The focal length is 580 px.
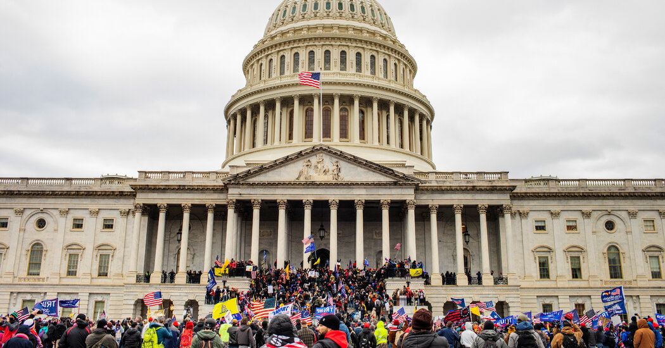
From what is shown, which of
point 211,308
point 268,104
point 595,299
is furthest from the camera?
point 268,104

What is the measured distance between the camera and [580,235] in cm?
4834

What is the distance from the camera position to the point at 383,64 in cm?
6494

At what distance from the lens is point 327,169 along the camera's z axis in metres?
45.7

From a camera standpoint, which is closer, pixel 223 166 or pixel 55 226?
pixel 55 226

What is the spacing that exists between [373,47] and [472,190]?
80.2ft

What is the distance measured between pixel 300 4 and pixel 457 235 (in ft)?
120

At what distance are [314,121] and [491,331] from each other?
47878 mm

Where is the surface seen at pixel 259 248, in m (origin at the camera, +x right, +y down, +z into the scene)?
(-6.28, 6.44, 50.12)

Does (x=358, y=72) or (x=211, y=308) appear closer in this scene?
(x=211, y=308)

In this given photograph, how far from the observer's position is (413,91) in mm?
64250

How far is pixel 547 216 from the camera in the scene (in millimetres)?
48781

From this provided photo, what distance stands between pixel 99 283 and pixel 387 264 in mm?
24410

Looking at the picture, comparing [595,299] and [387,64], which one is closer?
[595,299]

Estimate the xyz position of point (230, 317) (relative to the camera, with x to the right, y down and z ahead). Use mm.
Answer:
(-3573, 5064, 20359)

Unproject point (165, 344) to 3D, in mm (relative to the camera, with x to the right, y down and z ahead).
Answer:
(-4247, 4344, 14742)

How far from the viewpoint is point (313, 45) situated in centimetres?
6372

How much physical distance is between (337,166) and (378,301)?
14.8 metres

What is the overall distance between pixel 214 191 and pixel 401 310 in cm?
2330

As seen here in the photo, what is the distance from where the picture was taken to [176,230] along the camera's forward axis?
165ft

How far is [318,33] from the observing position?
63.5 meters

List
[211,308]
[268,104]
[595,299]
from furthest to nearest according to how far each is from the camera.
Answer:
[268,104] > [595,299] > [211,308]

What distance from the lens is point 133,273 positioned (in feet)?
150
